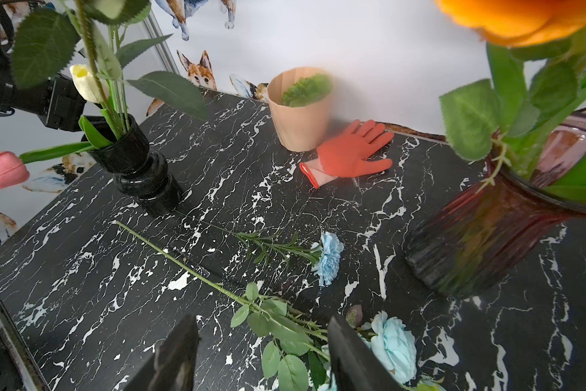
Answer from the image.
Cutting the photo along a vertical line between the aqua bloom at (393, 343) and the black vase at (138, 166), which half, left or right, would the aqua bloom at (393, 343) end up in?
Right.
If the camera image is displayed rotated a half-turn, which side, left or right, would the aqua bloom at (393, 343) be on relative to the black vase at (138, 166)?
Left.
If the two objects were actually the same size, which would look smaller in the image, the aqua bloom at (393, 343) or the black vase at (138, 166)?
The black vase.
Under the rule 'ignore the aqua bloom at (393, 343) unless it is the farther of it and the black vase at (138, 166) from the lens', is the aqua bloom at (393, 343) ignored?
Yes.
